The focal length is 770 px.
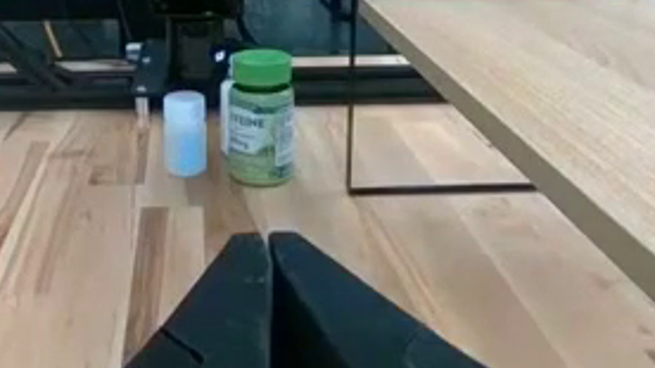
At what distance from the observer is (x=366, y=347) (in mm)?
73

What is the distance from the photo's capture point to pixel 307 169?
612mm

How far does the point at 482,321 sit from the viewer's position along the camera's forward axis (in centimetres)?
43.7

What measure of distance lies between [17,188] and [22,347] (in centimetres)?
20.3

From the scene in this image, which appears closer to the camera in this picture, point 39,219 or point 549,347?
point 549,347

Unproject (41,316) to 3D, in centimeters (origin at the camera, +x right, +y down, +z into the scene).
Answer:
(-15.7, 7.3, 40.7)

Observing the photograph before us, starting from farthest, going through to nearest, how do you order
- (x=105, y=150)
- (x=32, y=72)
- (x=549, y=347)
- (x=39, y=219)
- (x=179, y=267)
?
(x=32, y=72)
(x=105, y=150)
(x=39, y=219)
(x=179, y=267)
(x=549, y=347)

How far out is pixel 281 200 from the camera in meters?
0.560

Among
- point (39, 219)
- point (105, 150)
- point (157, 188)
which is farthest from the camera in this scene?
point (105, 150)

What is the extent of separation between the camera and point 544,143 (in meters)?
0.276

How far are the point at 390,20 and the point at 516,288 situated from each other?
17.1cm

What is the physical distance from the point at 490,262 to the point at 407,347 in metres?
0.435

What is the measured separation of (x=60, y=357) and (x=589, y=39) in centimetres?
31.9

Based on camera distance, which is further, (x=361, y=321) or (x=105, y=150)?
(x=105, y=150)

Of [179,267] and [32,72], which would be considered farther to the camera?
[32,72]

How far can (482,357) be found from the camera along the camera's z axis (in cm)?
40.8

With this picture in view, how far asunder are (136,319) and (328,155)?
26.8 cm

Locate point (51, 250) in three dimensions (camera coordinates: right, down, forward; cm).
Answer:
(-17.6, 4.3, 47.1)

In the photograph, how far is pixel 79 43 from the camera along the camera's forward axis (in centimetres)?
105.5

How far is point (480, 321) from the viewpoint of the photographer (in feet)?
1.431

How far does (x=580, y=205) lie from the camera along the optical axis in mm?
240

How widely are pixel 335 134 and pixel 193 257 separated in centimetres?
24.3

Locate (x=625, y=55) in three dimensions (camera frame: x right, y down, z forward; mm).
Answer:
(141, -63, 394)
